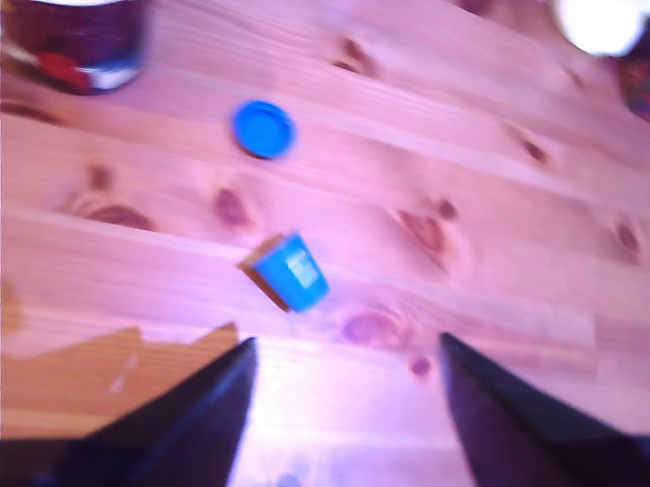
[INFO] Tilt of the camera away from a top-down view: 26 degrees
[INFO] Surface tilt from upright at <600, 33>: 24 degrees
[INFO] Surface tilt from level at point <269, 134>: 2 degrees
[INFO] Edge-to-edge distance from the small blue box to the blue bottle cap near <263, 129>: 6 cm
